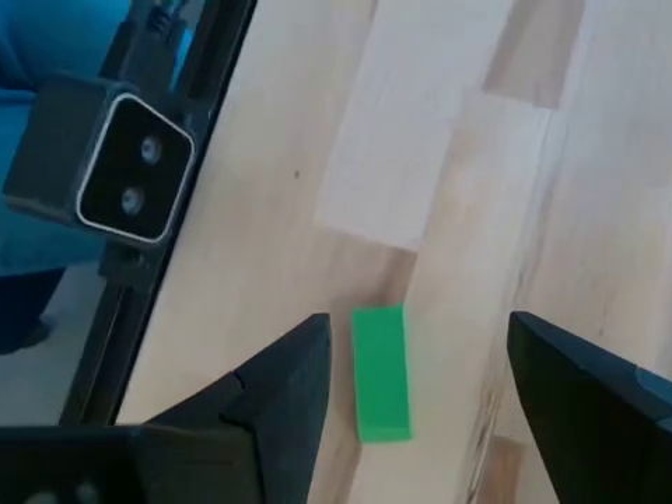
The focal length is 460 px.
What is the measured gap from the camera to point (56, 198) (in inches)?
5.56

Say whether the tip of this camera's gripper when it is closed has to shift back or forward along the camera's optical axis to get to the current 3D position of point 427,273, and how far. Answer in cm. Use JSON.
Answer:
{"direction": "forward", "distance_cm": 6.3}

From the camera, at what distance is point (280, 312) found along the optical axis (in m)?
0.18

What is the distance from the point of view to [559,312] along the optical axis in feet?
0.53

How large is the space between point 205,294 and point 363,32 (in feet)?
0.41

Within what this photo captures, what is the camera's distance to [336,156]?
0.598ft

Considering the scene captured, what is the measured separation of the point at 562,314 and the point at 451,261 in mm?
45

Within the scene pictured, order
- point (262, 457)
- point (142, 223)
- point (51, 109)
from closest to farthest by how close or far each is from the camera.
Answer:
point (262, 457) → point (51, 109) → point (142, 223)

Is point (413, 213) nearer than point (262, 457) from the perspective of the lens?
No

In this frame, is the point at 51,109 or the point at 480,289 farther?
the point at 480,289

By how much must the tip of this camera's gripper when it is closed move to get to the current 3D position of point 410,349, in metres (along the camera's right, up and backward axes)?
(0.006, -0.017, -0.061)

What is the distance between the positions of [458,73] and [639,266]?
0.10 meters

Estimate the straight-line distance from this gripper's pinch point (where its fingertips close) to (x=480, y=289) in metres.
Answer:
0.07

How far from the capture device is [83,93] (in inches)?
5.66

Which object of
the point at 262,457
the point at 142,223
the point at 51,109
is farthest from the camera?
the point at 142,223

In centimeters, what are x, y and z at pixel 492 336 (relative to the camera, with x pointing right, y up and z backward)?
(5.8, -3.1, -16.4)

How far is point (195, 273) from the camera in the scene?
7.33 inches

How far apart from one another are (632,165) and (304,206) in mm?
127

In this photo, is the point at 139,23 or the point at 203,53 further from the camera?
the point at 203,53

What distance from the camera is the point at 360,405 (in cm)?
16.4

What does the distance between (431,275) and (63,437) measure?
145 millimetres

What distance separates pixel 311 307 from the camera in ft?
0.58

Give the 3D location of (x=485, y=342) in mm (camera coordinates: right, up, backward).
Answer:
(55, -33, -164)

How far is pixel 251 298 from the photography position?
0.18m

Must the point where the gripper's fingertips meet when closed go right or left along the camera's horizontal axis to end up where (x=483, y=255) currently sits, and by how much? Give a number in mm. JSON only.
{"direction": "right", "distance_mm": 34}

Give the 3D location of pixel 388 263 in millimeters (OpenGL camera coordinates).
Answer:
(21, -5, -174)

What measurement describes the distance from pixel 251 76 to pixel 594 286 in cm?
16.0
